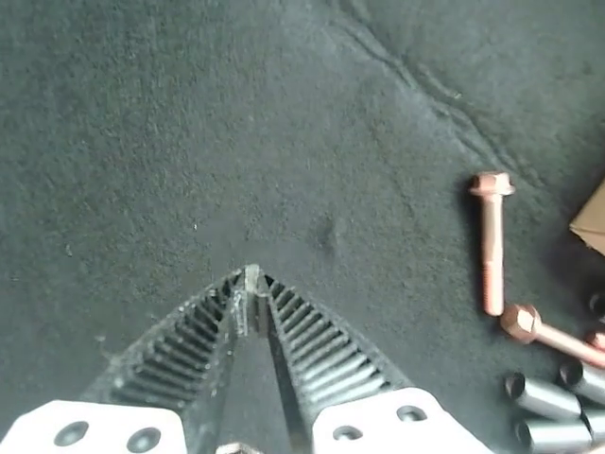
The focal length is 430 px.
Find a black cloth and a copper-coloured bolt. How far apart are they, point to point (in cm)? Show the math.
Black cloth: pixel (187, 141), depth ~ 20.1 cm
Copper-coloured bolt: pixel (490, 184), depth ~ 20.6 cm
Difference across the image ~ 14.5 cm
Depth difference = 20.6 - 20.1 = 0.5 cm
Total distance = sqrt(difference across the image**2 + depth difference**2) = sqrt(14.5**2 + 0.5**2) = 14.5 cm
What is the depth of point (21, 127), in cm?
19.7
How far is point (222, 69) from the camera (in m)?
0.199
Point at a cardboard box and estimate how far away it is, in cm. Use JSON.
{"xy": [587, 226], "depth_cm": 21.4}
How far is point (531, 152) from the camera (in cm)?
21.4
